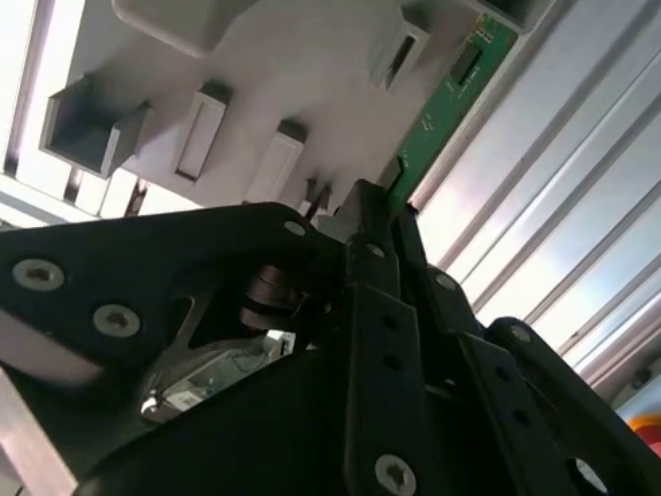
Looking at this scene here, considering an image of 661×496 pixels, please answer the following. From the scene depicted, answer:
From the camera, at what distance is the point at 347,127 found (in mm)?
301

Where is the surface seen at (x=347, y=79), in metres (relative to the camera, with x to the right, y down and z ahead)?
(0.009, -0.091, 0.287)

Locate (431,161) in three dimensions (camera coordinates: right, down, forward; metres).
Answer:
(0.029, -0.025, 0.153)

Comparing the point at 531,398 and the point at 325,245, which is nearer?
the point at 531,398

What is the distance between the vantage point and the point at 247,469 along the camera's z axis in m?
0.066

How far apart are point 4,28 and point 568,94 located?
31.3 cm

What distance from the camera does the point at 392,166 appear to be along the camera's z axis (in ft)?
0.540

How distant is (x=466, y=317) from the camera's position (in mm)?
121

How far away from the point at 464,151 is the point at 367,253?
206mm

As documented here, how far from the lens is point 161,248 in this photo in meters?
0.093

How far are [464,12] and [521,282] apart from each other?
18.2cm

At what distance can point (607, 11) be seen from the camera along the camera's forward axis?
0.863 ft

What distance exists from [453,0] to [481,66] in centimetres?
13.7

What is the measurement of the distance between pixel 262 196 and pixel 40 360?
0.252 metres

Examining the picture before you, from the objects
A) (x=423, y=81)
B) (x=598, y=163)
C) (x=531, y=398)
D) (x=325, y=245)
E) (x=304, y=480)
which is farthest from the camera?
(x=598, y=163)

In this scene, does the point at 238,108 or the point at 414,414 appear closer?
the point at 414,414

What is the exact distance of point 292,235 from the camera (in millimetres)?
119

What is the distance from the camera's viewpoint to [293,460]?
70 millimetres

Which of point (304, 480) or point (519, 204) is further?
point (519, 204)

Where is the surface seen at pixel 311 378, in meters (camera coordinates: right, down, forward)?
(-0.003, 0.021, 0.085)

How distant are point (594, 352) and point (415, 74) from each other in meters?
0.249

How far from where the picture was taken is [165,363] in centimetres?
9.3

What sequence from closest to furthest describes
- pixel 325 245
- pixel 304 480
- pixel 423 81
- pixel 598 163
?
pixel 304 480 → pixel 325 245 → pixel 423 81 → pixel 598 163
